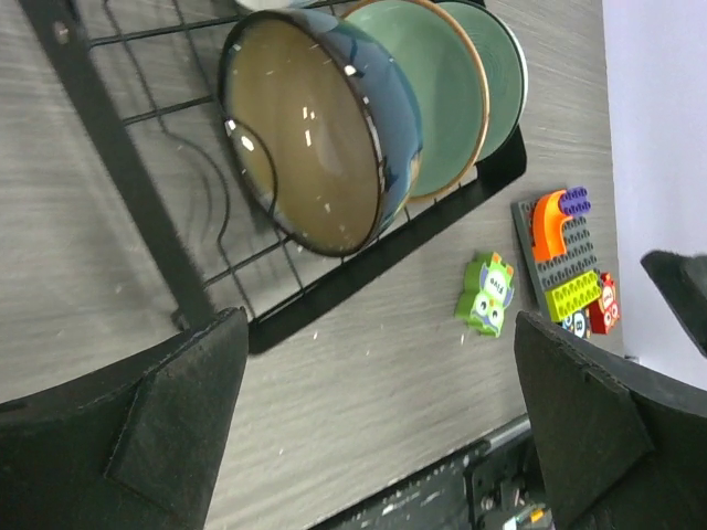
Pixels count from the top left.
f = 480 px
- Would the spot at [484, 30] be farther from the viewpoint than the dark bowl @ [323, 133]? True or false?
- true
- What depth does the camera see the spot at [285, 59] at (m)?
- Approximately 0.231 m.
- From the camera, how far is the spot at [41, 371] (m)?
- It's 0.236 m away.
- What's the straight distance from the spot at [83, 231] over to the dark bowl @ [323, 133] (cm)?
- My estimate is 13.1 cm.
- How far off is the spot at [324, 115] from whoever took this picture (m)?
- About 0.246 m.
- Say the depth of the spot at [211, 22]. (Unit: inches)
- Roughly 11.2 in from the viewpoint.
